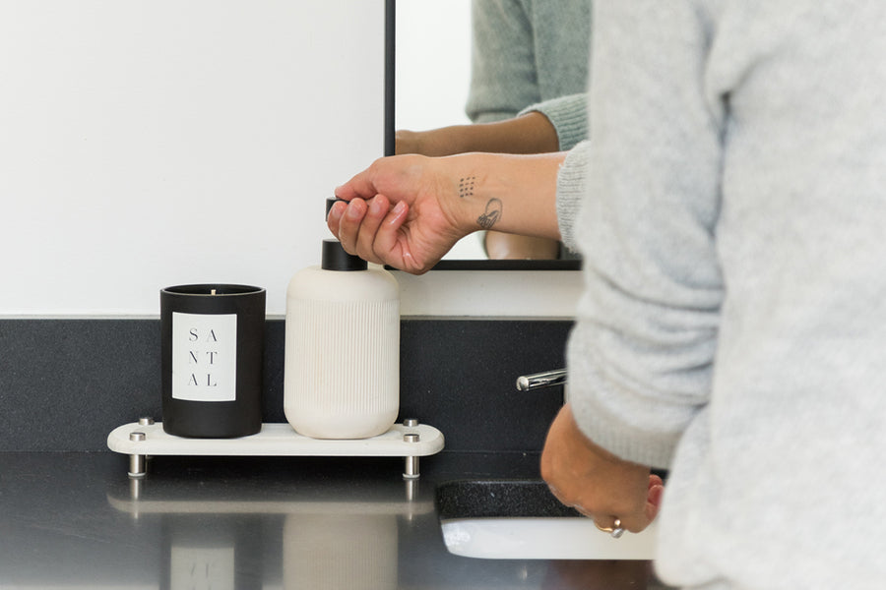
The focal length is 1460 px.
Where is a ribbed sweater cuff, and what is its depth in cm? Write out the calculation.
Pixel: (571, 192)
Edges: (565, 245), (579, 144)
Apparent size = sqrt((579 - 565)^2 + (245 - 144)^2) = 102 px
Real size ≈ 6.7 cm
Depth = focal length * real size / apparent size = 1460 * 6.7 / 102 = 95.9 cm
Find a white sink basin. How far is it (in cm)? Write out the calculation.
Pixel: (526, 524)
Edges: (439, 508), (654, 550)
Apparent size = sqrt((654 - 439)^2 + (550 - 508)^2) = 219 px
Real size ≈ 16.5 cm
Depth = focal length * real size / apparent size = 1460 * 16.5 / 219 = 110.0 cm
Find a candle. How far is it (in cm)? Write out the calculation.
Pixel: (212, 359)
Edges: (212, 438), (214, 284)
Apparent size = sqrt((214 - 212)^2 + (438 - 284)^2) = 154 px
Real size ≈ 11.2 cm
Depth = focal length * real size / apparent size = 1460 * 11.2 / 154 = 106.2 cm
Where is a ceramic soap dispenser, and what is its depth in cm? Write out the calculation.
Pixel: (343, 348)
Edges: (341, 246), (341, 437)
Apparent size = 437 - 246 = 191 px
Real size ≈ 13.9 cm
Depth = focal length * real size / apparent size = 1460 * 13.9 / 191 = 106.3 cm
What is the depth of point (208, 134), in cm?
113.0
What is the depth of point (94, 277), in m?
1.138
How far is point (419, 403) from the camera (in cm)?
114.1
